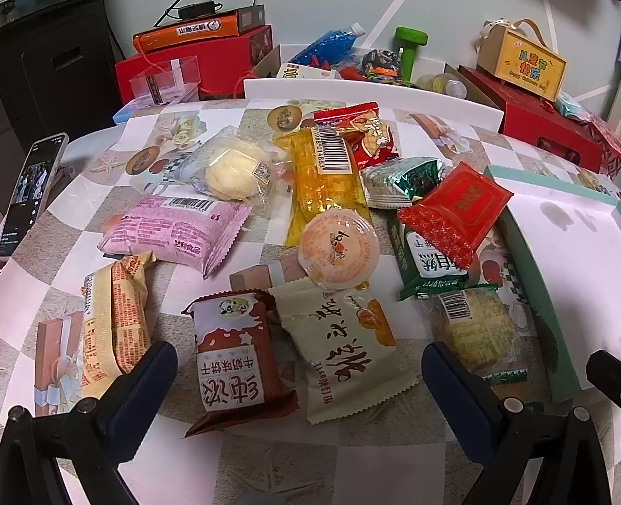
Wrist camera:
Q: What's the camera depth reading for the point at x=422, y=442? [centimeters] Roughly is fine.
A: 13 cm, roughly.
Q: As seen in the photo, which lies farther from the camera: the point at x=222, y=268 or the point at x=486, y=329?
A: Looks like the point at x=222, y=268.
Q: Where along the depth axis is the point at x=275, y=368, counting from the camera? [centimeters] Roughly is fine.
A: Its depth is about 14 cm.
